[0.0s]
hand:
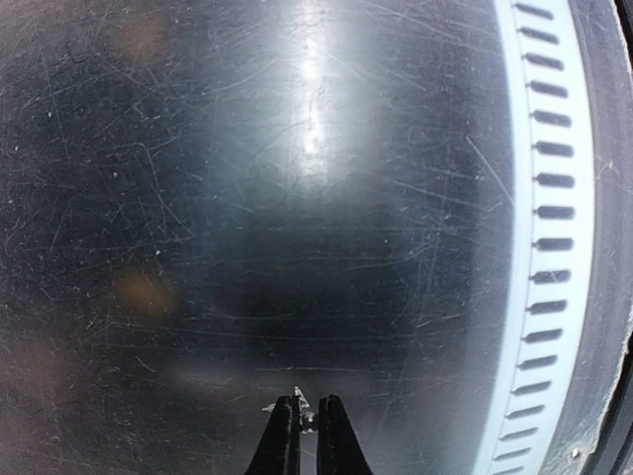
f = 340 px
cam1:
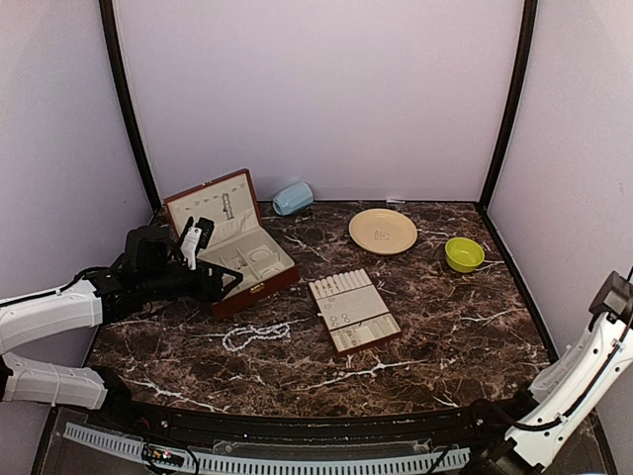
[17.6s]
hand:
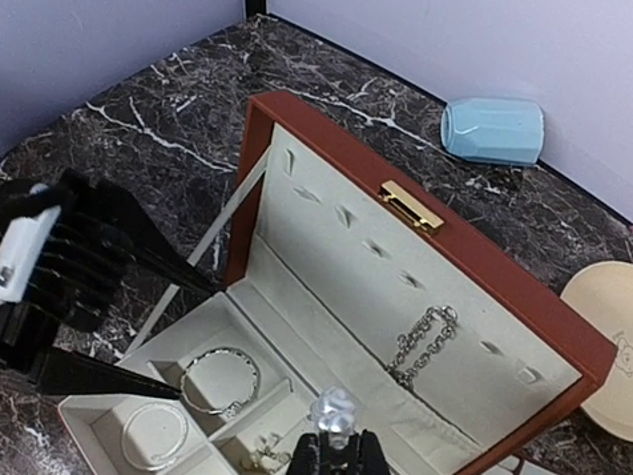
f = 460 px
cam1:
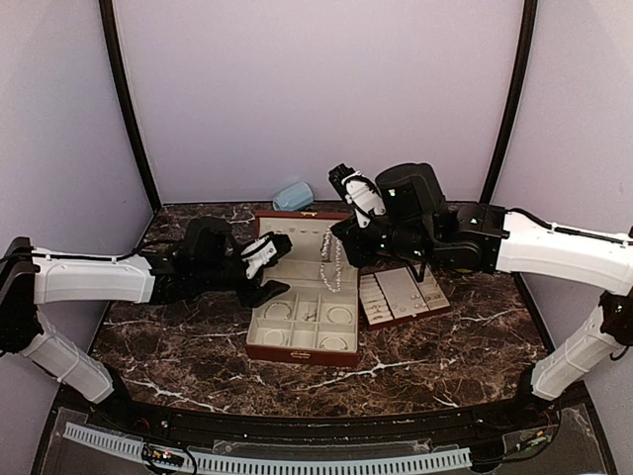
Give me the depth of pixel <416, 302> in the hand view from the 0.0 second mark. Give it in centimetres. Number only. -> 9.6
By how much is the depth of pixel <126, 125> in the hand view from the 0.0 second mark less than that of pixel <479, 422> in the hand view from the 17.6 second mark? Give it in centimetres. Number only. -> 14.7
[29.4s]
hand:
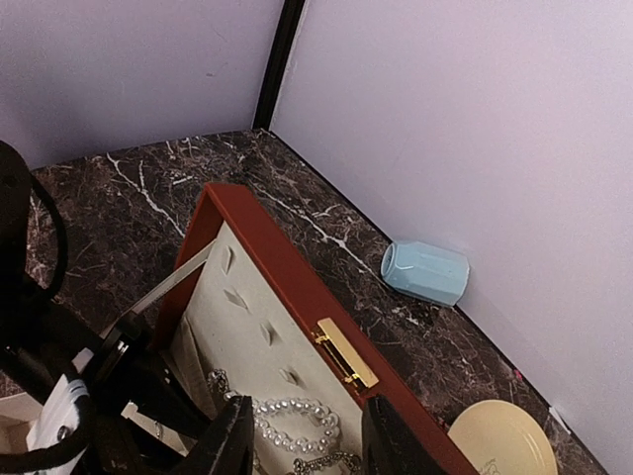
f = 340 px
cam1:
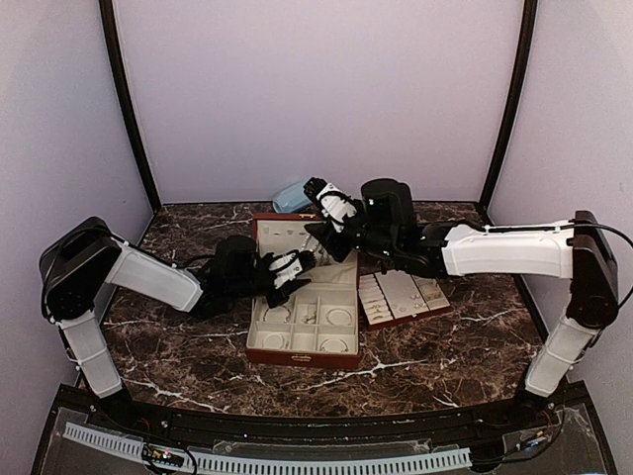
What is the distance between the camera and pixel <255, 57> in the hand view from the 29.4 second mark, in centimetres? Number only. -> 65.0
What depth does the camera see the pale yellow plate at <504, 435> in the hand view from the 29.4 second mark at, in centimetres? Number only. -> 33.0
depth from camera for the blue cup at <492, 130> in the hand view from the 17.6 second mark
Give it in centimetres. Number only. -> 47.9
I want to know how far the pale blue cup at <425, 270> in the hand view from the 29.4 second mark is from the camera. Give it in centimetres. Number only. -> 43.3
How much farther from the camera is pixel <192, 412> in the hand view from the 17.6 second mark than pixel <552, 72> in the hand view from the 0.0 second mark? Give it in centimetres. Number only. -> 27.0
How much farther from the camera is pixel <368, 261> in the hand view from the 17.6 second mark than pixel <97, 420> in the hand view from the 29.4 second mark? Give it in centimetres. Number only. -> 16.2
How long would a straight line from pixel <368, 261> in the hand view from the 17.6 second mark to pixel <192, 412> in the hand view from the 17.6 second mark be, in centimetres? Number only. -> 21.6
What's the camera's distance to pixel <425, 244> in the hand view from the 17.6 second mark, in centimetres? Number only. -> 21.7
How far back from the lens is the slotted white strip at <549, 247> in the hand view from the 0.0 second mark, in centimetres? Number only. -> 9.4
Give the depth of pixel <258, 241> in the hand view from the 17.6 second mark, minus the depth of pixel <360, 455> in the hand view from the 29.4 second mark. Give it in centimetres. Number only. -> 20.1
